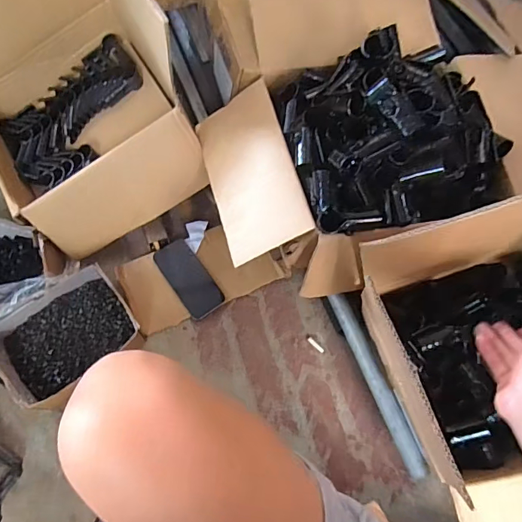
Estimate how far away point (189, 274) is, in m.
0.775
